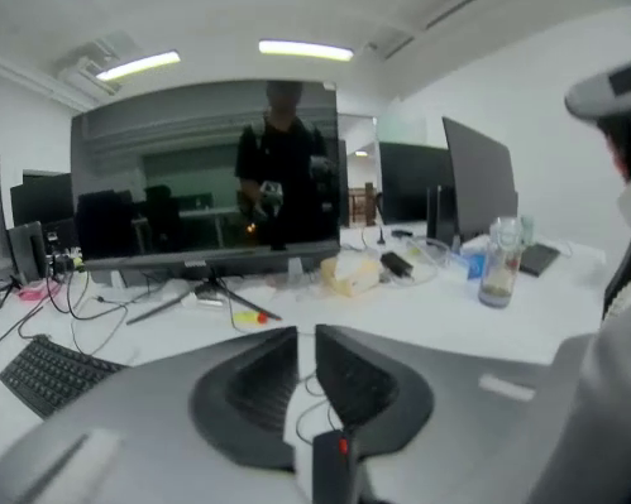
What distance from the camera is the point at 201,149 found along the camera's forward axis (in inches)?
10.87

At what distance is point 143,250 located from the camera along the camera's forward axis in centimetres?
29.8

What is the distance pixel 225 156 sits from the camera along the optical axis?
0.960 ft

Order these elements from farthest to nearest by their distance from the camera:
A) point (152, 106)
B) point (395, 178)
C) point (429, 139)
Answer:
point (429, 139)
point (395, 178)
point (152, 106)

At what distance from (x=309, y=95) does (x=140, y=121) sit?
33.0 cm

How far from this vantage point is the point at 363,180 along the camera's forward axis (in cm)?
329.7

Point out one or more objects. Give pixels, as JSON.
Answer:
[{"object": "computer mouse", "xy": [333, 484]}]

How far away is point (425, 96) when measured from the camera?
6.589 feet

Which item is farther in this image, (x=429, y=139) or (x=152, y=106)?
(x=429, y=139)

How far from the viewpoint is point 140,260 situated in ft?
0.991

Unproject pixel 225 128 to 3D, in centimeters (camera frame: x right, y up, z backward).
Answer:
(-15.8, 22.1, -27.7)

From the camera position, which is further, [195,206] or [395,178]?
[395,178]

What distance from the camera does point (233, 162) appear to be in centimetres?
30.0

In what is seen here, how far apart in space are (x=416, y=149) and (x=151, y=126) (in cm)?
97.5

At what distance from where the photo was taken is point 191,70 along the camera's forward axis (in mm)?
1740

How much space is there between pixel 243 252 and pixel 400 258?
42.9 cm

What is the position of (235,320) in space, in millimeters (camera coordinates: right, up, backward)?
(-152, -136, -344)

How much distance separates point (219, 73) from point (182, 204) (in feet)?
10.435
